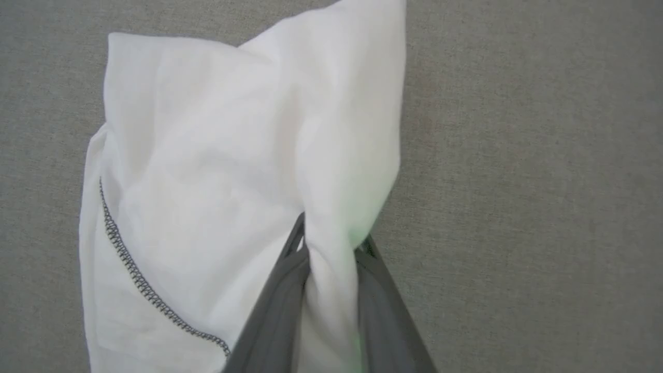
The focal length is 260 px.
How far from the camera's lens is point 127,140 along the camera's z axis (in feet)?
0.42

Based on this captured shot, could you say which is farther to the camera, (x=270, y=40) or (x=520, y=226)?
(x=520, y=226)

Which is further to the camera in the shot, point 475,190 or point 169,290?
point 475,190

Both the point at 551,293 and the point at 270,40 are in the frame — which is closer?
the point at 270,40

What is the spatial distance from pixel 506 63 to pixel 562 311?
0.17m

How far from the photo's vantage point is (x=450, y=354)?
0.15 metres

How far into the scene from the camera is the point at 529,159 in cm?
16.8

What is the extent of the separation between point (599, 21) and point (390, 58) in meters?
0.24

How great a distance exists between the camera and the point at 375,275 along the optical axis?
0.230ft

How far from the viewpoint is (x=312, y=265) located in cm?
7.5

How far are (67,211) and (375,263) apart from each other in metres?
0.20

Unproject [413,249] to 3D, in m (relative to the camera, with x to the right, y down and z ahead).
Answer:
(0.051, 0.040, 0.156)

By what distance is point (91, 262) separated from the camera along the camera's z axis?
5.50 inches

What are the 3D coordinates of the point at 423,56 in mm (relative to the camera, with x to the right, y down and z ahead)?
(67, -91, 181)

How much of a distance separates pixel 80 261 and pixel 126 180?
65 millimetres

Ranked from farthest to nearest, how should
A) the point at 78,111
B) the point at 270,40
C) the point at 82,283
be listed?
the point at 78,111, the point at 82,283, the point at 270,40

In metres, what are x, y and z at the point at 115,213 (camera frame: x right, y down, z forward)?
(-0.110, 0.015, 0.129)

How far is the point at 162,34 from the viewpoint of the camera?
0.18 meters

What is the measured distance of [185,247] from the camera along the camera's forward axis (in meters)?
0.11

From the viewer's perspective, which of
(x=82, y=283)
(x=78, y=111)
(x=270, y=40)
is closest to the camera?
(x=270, y=40)

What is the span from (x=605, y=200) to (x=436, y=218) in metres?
0.12

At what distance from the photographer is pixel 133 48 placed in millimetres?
133

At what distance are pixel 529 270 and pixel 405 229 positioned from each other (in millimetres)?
82
